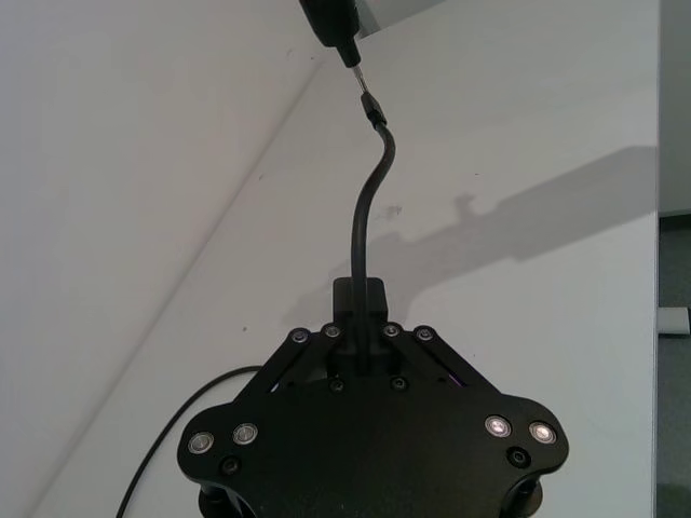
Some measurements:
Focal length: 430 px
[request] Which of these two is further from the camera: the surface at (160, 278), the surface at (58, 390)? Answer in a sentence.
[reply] Of the surface at (160, 278) and the surface at (58, 390), the camera is farther from the surface at (160, 278).
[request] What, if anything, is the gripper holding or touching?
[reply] The gripper appears to be holding a black cable, which extends forward from between its jaws.
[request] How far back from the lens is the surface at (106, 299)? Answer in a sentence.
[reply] Along the camera's viewing axis, the surface at (106, 299) is 51.6 centimetres out.
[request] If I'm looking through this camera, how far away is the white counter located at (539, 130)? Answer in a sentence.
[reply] The z-distance from the camera to the white counter located at (539, 130) is 43.2 centimetres.
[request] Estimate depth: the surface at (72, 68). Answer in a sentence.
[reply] The camera is separated from the surface at (72, 68) by 52.6 centimetres.
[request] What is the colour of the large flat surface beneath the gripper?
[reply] The large flat surface is white.
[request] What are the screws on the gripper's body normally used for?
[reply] Screws are normally used to fasten parts together.
